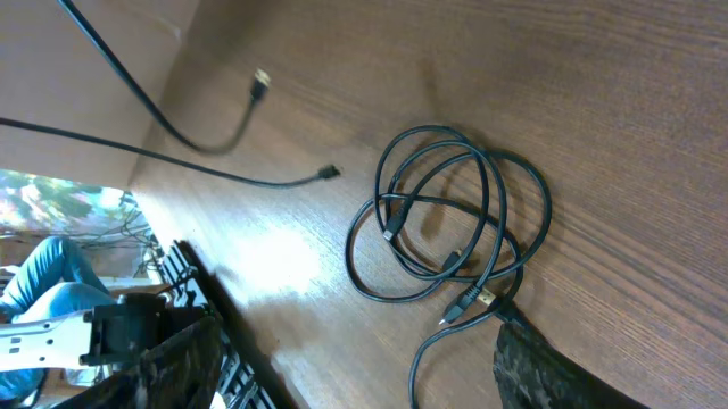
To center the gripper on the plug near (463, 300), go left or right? right
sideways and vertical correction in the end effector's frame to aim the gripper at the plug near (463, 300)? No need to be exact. It's 0.09 m to the right and 0.14 m down in the gripper's frame.
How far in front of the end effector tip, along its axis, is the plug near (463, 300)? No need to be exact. Roughly 0.18 m ahead of the tips.
